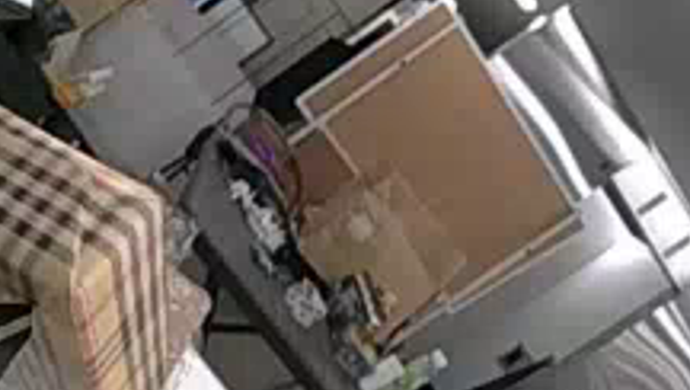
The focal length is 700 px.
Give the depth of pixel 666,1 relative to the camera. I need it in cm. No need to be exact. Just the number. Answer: 366
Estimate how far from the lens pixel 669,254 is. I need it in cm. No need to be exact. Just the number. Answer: 439
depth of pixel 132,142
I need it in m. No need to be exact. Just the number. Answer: 3.62
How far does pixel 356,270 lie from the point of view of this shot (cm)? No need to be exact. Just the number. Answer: 188
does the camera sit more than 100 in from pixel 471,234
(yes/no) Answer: yes
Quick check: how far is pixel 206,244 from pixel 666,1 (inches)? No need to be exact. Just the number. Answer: 130
